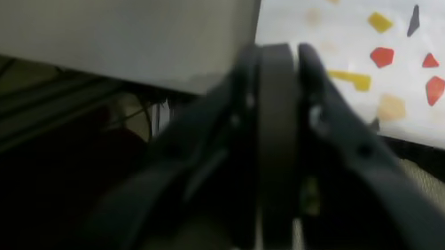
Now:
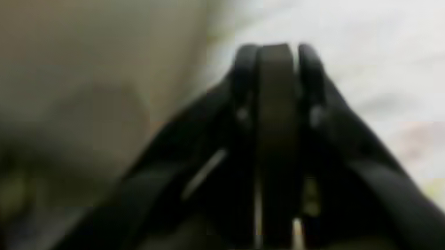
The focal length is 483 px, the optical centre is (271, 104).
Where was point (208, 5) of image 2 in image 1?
out of view
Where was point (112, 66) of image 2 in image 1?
out of view
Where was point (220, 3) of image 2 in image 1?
out of view
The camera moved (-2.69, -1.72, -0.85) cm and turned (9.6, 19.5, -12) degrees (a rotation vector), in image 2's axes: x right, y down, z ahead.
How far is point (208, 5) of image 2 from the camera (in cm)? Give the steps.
In image 1: out of view, so can't triangulate
Depth by eye ≈ 20.8 cm
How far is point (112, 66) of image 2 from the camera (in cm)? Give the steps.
In image 1: out of view, so can't triangulate
Depth by eye ≈ 21.0 cm
